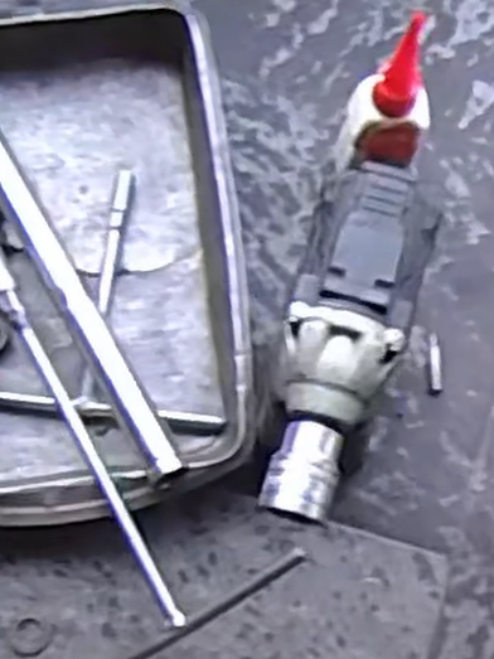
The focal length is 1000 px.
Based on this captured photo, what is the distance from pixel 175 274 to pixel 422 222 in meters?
0.27

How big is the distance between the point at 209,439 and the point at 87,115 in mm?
258

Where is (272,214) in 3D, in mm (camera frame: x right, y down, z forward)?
(19, -82, 728)

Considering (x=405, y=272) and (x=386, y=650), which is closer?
(x=405, y=272)

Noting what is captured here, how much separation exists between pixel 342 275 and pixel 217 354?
247mm

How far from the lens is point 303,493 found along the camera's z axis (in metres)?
0.44

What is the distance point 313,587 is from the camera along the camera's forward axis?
65.7cm

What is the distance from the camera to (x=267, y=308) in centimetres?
71.1

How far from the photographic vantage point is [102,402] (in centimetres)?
68.5

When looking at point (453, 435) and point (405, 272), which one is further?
point (453, 435)

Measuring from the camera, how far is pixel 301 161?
73.9cm

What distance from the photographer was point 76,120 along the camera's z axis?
74.8 centimetres

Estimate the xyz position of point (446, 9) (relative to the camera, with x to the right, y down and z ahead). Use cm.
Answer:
(15.3, -24.4, 77.5)

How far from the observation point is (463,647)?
64.4 centimetres

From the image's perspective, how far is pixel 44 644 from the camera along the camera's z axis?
64.7 centimetres

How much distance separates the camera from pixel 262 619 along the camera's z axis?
0.65 metres

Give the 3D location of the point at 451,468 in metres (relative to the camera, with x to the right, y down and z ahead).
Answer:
(0.141, 0.095, 0.679)

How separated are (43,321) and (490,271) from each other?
0.32 metres

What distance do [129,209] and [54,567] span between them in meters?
0.25

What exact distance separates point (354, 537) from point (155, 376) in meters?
0.18
